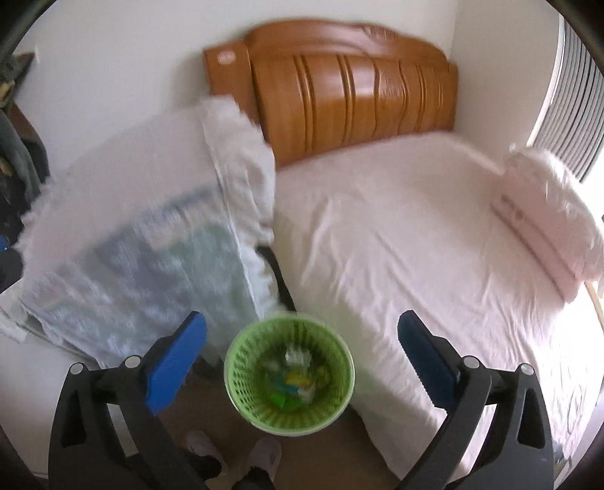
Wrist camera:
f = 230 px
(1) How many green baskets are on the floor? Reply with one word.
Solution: One
(2) From the camera, how far is the point at (319,142) in inches?
Solution: 33.7
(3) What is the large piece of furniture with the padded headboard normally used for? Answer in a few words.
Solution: Sleeping or resting on
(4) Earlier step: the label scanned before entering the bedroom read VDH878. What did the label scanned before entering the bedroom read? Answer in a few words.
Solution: VDH878
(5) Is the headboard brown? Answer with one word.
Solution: Yes
(6) How far does the camera sit from the bed at pixel (396,234) in inches?
Solution: 27.2
(7) What is the distance between the camera and the point at (192,136) in inches?
Solution: 17.3
